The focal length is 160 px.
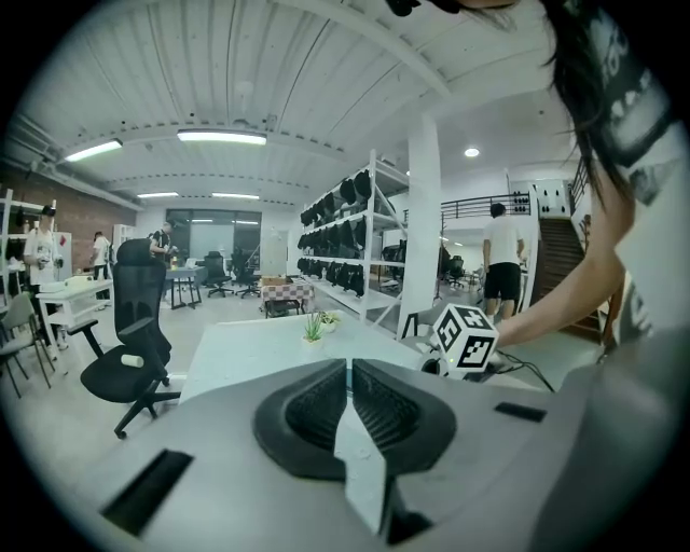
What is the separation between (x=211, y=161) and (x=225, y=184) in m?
1.24

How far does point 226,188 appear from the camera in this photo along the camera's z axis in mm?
3661

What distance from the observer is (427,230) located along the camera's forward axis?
137.5 centimetres

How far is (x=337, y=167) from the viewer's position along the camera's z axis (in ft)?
10.04

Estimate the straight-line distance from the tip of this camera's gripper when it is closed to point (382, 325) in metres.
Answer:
2.39

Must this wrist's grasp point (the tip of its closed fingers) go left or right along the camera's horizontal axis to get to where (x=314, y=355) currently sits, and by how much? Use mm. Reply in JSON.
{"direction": "left", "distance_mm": 103}

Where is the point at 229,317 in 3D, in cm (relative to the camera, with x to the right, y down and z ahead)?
(-195.3, 68.5, 233.3)

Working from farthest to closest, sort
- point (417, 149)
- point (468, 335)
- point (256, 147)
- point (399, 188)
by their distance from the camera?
point (256, 147) → point (399, 188) → point (417, 149) → point (468, 335)

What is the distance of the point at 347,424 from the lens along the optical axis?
0.776 ft

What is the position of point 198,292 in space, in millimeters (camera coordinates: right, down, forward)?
(-3109, 341, 2736)

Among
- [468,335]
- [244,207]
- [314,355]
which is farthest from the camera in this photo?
[244,207]

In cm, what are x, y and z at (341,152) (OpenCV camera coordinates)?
(-8.4, -218.7, 244.8)

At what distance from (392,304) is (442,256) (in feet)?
5.99

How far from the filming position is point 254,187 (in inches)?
151.22

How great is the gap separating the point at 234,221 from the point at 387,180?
4950mm

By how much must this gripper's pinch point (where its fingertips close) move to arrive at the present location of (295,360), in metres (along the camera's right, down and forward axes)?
(-0.149, 0.185, 0.309)

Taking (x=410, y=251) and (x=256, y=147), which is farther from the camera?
(x=256, y=147)

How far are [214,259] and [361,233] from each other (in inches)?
159.66

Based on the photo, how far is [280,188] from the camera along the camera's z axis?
403.6 centimetres

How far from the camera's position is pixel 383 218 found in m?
1.42

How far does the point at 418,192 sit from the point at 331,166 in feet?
7.98

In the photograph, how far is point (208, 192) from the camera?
370.2 centimetres

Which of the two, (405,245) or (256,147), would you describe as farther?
(256,147)

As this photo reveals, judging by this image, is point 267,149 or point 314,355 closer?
point 314,355

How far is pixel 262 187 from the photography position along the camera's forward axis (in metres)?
3.88

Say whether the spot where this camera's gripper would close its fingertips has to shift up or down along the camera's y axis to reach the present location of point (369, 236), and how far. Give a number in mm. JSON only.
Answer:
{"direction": "up", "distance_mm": 388}

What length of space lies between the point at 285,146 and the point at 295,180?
5.565 ft
